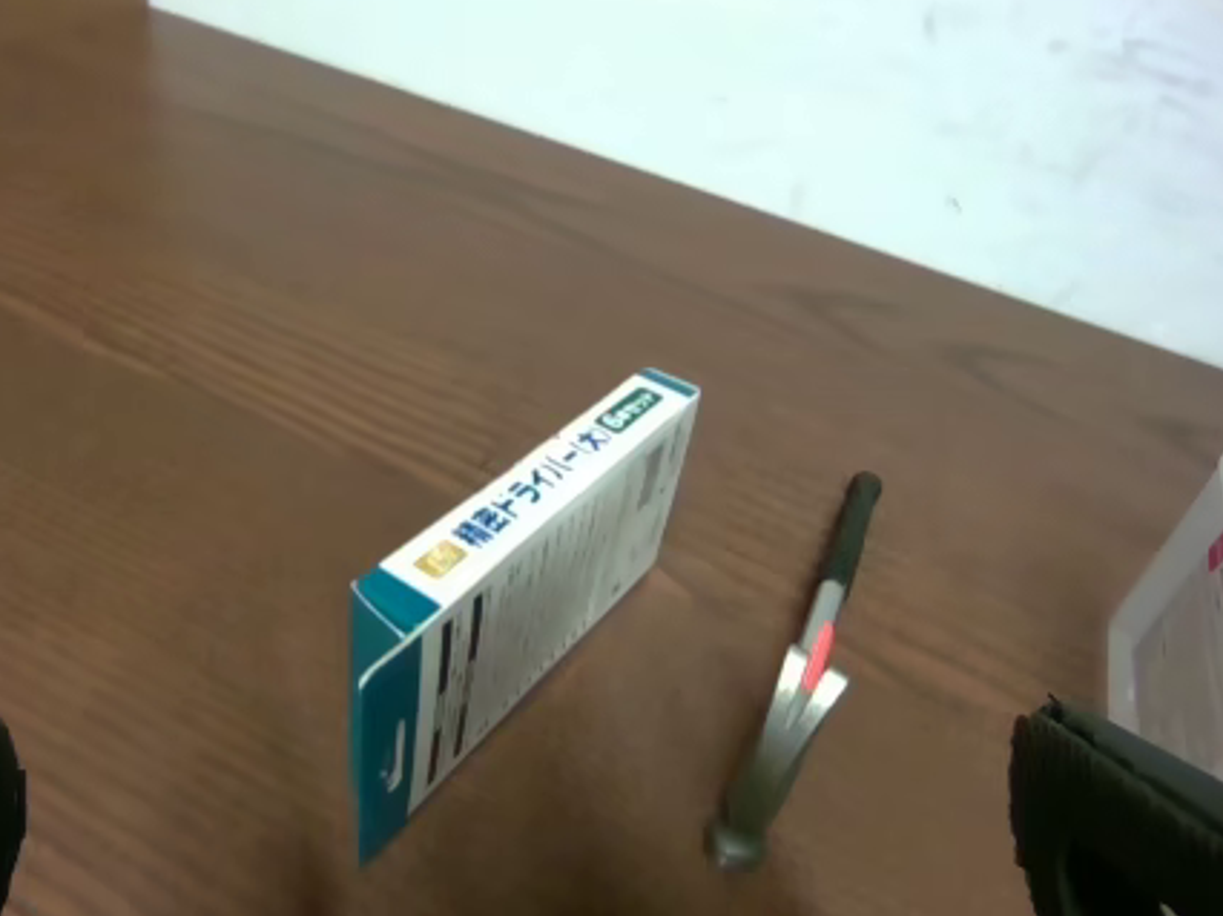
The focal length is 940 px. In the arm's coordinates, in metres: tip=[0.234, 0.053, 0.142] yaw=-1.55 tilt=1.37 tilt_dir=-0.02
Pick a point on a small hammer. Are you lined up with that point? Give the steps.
Small hammer: at (802, 684)
Spot straight below the gripper: below the image
Error right in the image ≈ 0.099 m
Error up in the image ≈ 0.108 m
Image right, in the arm's axes = (cos(yaw), sin(yaw)) = (cos(-1.55), sin(-1.55)) = (0.021, -1.000)
Image up, in the arm's axes = (-sin(yaw), cos(yaw)) = (1.000, 0.021)
Move = error right × image right + error up × image up = 0.099 × (0.021, -1.000) + 0.108 × (1.000, 0.021) = (0.110, -0.097) m
New position = tip + move = (0.234, 0.053) + (0.110, -0.097) = (0.344, -0.044) m
Distance to move = √(0.110² + (-0.097)²) = 0.147 m
Lined up (within 0.02 m)? 0.147 ≥ 0.02, so no
